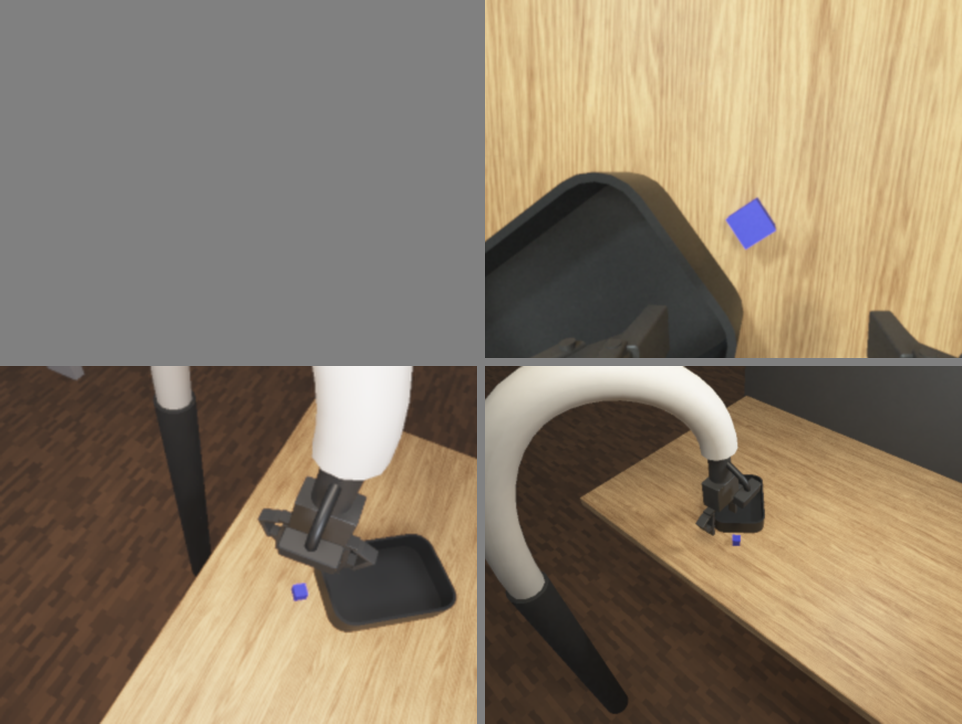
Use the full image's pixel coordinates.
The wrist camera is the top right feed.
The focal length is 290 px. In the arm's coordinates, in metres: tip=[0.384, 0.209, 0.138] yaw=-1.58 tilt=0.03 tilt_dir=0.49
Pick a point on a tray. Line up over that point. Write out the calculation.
Tray: at (601, 286)
Spot straight below the gripper: (768, 277)
Offset right in the image ≈ -0.106 m
Offset up in the image ≈ -0.009 m
Image right, in the arm's axes = (cos(yaw), sin(yaw)) = (cos(-1.58), sin(-1.58)) = (-0.009, -1.000)
Image up, in the arm's axes = (-sin(yaw), cos(yaw)) = (1.000, -0.009)
Move = offset right * image right + offset up * image up = -0.106 * (-0.009, -1.000) + (-0.009) * (1.000, -0.009) = (-0.008, 0.106) m
Goal = tip + move = (0.384, 0.209) + (-0.008, 0.106) = (0.376, 0.315) m
Distance to move = sqrt((-0.008)^2 + 0.106^2) = 0.106 m
Lined up before moving (within 0.02 m)? 0.106 >= 0.02, so no
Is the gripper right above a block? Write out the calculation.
Block: at (751, 223)
Spot straight below the gripper: (768, 277)
Offset right in the image ≈ -0.008 m
Offset up in the image ≈ 0.037 m
Image right, in the arm's axes = (cos(yaw), sin(yaw)) = (cos(-1.58), sin(-1.58)) = (-0.009, -1.000)
Image up, in the arm's axes = (-sin(yaw), cos(yaw)) = (1.000, -0.009)
Move = offset right * image right + offset up * image up = -0.008 * (-0.009, -1.000) + 0.037 * (1.000, -0.009) = (0.037, 0.008) m
Goal = tip + move = (0.384, 0.209) + (0.037, 0.008) = (0.421, 0.217) m
Distance to move = sqrt(0.037^2 + 0.008^2) = 0.038 m
Lined up (within 0.02 m)? 0.038 >= 0.02, so no
